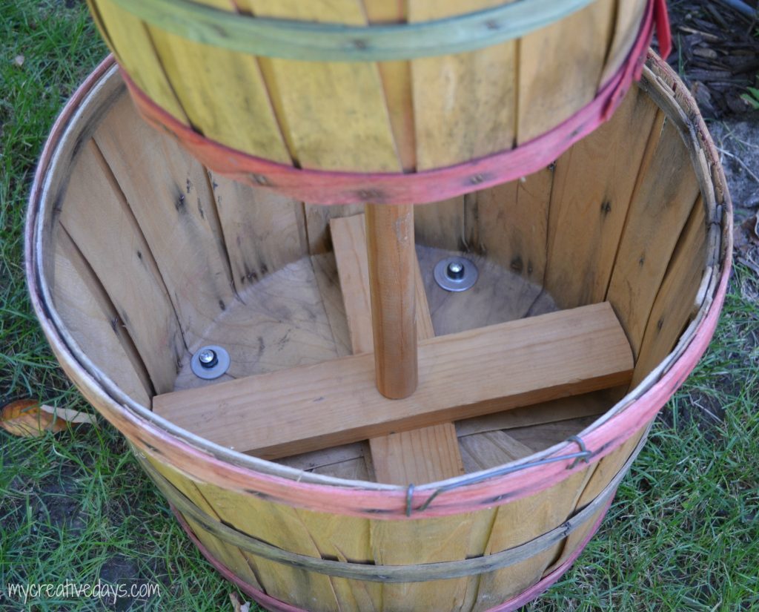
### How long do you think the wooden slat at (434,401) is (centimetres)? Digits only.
34.3

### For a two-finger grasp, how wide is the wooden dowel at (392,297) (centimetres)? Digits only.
2.8

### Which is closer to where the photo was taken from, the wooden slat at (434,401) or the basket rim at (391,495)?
basket rim

